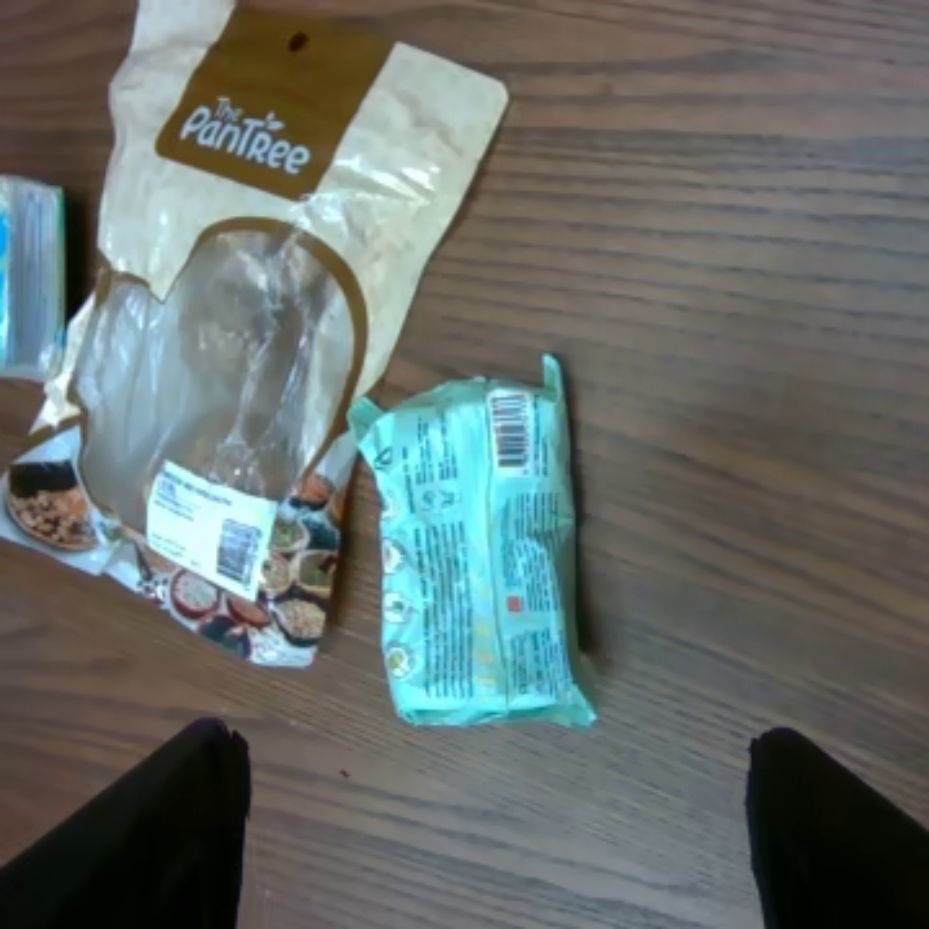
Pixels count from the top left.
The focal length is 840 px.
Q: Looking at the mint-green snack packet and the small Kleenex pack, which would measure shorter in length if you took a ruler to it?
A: The small Kleenex pack.
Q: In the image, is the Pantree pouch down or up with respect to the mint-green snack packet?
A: Up.
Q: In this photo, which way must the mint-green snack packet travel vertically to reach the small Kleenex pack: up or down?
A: Up.
